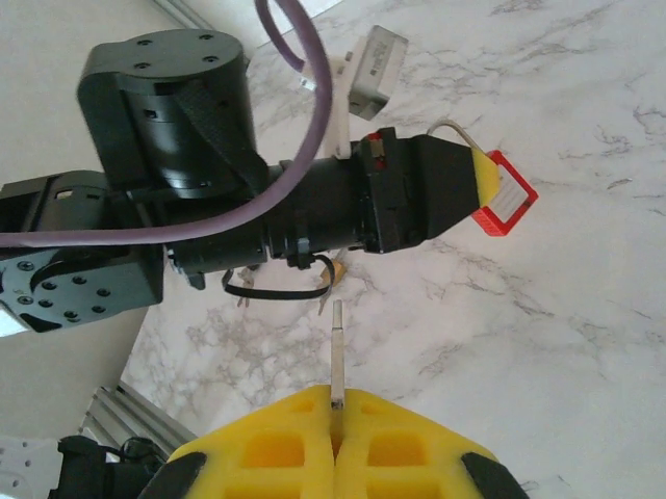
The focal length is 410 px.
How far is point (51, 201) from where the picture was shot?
0.667 feet

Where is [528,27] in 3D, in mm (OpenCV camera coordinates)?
(193, -223, 400)

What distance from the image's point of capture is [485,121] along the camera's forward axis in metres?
0.392

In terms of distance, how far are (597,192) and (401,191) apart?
0.591 ft

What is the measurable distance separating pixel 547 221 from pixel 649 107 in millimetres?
107

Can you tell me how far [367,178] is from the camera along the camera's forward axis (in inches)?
8.38

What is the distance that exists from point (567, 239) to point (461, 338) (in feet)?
0.355

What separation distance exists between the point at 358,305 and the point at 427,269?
0.263ft

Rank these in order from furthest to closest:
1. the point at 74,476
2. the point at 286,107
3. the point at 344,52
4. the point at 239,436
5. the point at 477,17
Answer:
the point at 286,107, the point at 344,52, the point at 477,17, the point at 74,476, the point at 239,436

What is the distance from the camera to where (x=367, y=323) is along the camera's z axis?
1.288 ft

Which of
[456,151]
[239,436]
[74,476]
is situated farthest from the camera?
[74,476]

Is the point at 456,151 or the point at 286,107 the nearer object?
the point at 456,151

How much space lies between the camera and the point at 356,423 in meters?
0.074

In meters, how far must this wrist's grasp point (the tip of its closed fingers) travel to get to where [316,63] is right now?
0.118

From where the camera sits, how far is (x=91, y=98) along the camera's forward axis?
15.6 centimetres

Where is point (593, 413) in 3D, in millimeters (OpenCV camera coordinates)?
(161, 99, 250)

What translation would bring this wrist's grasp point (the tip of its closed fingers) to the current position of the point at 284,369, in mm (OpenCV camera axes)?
(-53, 91, 352)

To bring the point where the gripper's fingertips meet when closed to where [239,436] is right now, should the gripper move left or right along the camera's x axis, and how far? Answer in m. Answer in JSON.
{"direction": "left", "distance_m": 0.016}

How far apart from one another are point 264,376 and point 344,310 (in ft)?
0.417

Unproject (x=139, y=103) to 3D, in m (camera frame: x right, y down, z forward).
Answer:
(-0.075, -0.058, 0.157)

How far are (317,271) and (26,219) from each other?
30.4 cm

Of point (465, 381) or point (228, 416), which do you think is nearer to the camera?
point (465, 381)

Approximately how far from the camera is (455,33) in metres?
0.469

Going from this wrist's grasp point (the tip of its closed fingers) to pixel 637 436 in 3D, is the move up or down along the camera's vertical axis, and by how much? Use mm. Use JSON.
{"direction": "down", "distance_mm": 69}

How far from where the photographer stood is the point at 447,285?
351 mm

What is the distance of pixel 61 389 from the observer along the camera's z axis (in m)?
0.708
